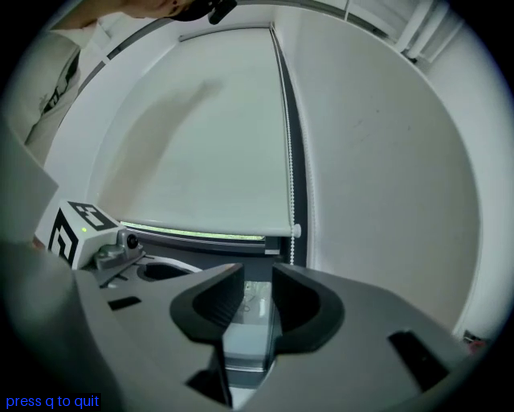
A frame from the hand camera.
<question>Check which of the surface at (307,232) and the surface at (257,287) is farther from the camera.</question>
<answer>surface at (257,287)</answer>
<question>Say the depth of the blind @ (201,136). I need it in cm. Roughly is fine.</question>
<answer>25</answer>
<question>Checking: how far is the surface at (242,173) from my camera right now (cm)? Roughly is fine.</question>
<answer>23</answer>
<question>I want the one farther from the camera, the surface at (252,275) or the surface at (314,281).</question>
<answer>surface at (252,275)</answer>
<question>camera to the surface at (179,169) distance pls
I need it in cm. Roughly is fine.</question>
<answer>23</answer>
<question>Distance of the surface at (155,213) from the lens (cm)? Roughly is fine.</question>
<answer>22</answer>
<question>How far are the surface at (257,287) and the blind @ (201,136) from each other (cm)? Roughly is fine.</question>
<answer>38</answer>
